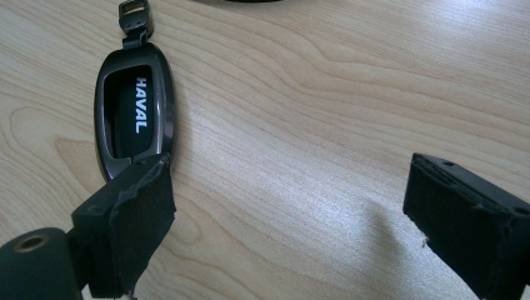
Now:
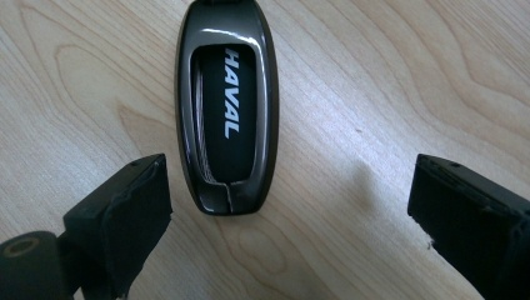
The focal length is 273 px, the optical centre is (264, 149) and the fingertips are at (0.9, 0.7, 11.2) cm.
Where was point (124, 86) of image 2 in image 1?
[62, 124]
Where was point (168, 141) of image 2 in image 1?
[93, 154]
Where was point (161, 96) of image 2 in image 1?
[90, 124]
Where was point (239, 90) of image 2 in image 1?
[146, 100]
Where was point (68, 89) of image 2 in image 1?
[15, 136]
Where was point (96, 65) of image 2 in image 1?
[42, 116]
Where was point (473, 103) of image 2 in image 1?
[334, 73]
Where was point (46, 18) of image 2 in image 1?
[8, 95]
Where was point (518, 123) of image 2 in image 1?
[371, 78]
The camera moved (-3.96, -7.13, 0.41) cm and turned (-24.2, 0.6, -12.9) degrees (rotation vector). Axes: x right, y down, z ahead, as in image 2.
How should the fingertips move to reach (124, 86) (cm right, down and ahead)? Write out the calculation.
Match in image 1: (62, 124)
Lens distortion: small
Without the rotation = (62, 124) rotated by (24.2, -0.6, 12.9) degrees = (46, -63)
Parallax in y = -63 - 86 = -149 px
Pixels from centre = -63 - 149 = -212 px
Depth = (focal length × move down - pixels from centre × move ahead) / parallax = (273 × (-7.13) - (-212) × 0.41) / (-149) = (-1946.49 - (-86.92)) / (-149) = -1859.57 / (-149) = 12.5 cm
Right of the camera = (x - centre x) × depth / focal length = (124 - 264) × 12.5 / 273 = -6.4 cm
Down from the camera = (y - centre y) × depth / focal length = (86 - 149) × 12.5 / 273 = -2.9 cm
Offset = (right, down, depth) - fingertips = (-6.4, -2.9, 12.5) - (0.9, 0.7, 11.2) = (-7.3, -3.6, 1.3) cm
Between the fingers? no
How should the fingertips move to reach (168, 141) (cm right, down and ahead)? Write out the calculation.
Match in image 1: (93, 154)
Lens distortion: small
Without the rotation = (93, 154) rotated by (24.2, -0.6, 12.9) degrees = (86, -13)
Parallax in y = -13 - 141 = -154 px
Pixels from centre = -13 - 149 = -162 px
Depth = (focal length × move down - pixels from centre × move ahead) / parallax = (273 × (-7.13) - (-162) × 0.41) / (-154) = (-1946.49 - (-66.42)) / (-154) = -1880.07 / (-154) = 12.2 cm
Right of the camera = (x - centre x) × depth / focal length = (168 - 264) × 12.2 / 273 = -4.3 cm
Down from the camera = (y - centre y) × depth / focal length = (141 - 149) × 12.2 / 273 = -0.4 cm
Offset = (right, down, depth) - fingertips = (-4.3, -0.4, 12.2) - (0.9, 0.7, 11.2) = (-5.2, -1.1, 1.0) cm
Between the fingers? no
